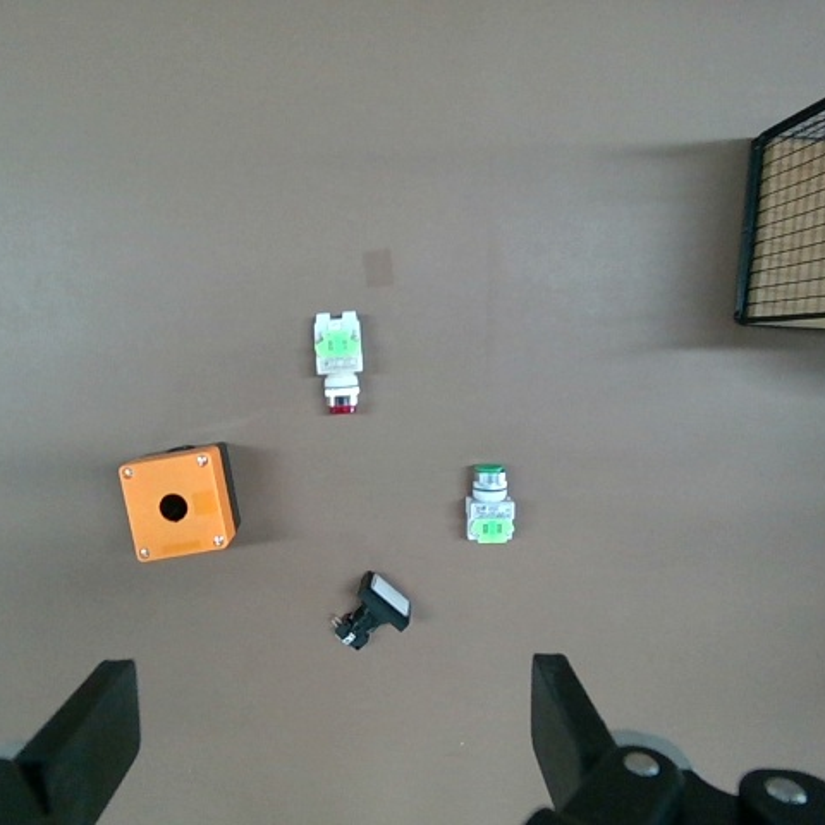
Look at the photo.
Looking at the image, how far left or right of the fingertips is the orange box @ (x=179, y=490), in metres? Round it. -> It comes to 0.15 m left.
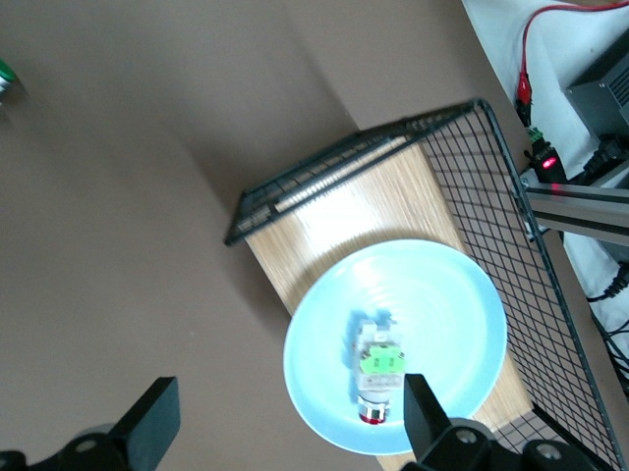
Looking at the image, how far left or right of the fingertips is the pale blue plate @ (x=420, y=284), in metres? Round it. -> It comes to 0.09 m right.
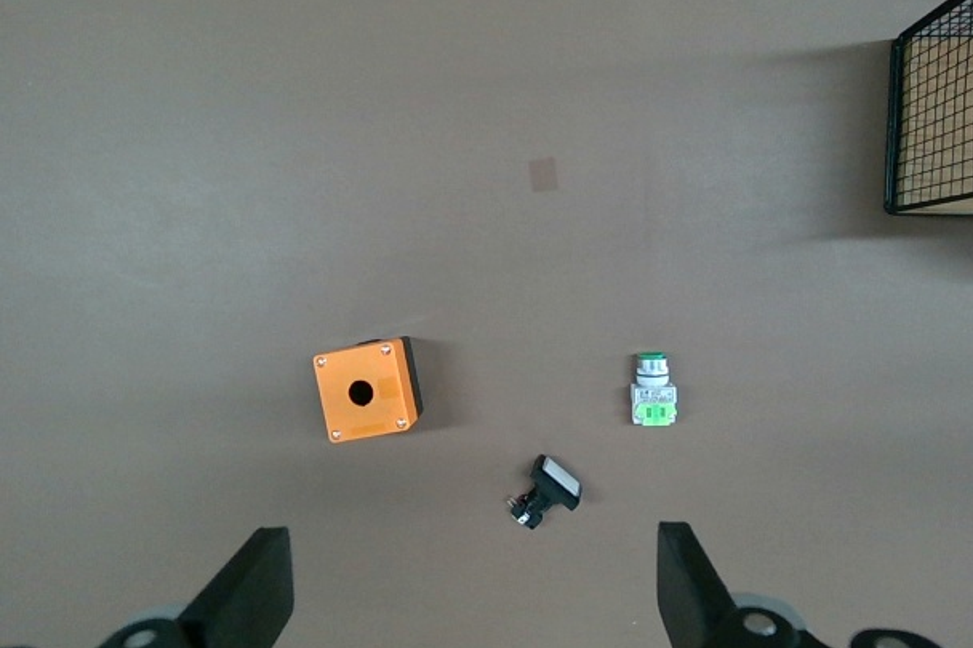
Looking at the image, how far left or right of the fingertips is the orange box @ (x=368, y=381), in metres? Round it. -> It comes to 0.12 m left.
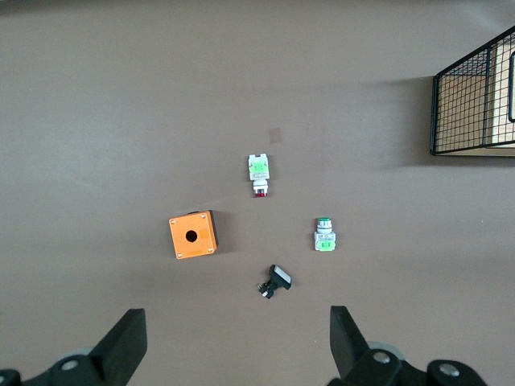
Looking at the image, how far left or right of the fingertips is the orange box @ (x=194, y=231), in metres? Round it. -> It comes to 0.11 m left.
